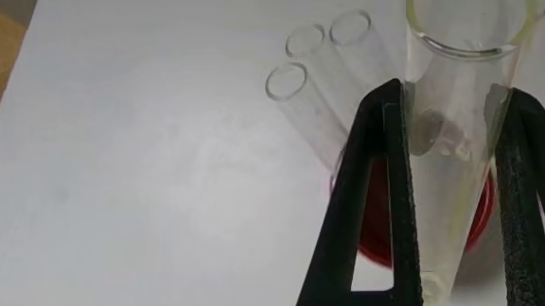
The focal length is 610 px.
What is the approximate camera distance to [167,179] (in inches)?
17.10

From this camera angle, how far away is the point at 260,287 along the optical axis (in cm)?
40.6

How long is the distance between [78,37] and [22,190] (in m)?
0.113

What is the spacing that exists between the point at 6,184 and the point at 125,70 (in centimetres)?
11.0

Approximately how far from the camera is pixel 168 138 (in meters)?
0.440

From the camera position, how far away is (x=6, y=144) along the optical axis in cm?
46.5

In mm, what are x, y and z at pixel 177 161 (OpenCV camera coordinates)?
(-61, 5, 435)

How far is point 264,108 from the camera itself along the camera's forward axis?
1.405 ft

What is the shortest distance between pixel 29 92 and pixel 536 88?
35.4 centimetres

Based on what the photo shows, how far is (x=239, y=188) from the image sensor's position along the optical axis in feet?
1.382

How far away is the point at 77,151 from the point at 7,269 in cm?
8.8

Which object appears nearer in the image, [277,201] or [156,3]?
[277,201]

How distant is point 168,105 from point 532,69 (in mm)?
252

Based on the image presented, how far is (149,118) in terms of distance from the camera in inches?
17.53

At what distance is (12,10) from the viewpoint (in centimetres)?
106.6

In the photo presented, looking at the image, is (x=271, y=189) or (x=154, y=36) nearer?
(x=271, y=189)

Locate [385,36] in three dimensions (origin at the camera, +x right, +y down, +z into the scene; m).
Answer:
(0.080, -0.082, 0.420)

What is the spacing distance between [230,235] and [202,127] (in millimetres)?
77

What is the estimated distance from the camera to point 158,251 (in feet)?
1.399

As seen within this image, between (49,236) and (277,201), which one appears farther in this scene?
(49,236)

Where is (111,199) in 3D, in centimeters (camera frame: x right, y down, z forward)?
(-10.4, 3.1, 44.1)
